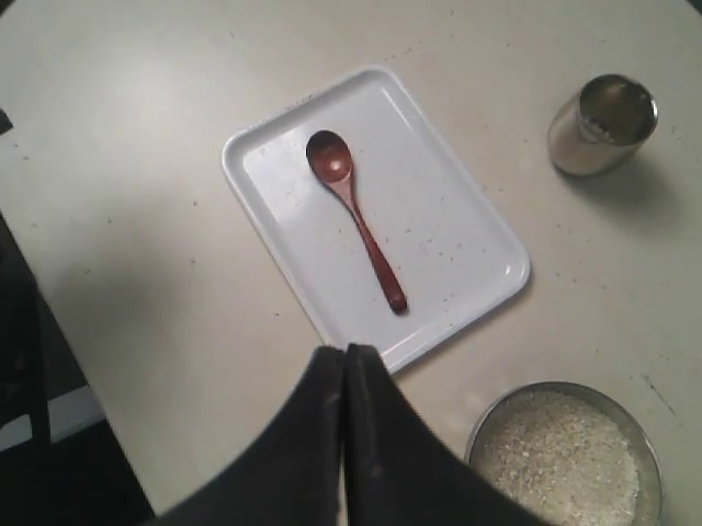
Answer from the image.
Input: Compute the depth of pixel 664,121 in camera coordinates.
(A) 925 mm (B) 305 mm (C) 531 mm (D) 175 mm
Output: C
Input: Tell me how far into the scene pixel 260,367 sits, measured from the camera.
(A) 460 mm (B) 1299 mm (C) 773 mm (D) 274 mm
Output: A
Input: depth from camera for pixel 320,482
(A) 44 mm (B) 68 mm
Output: B
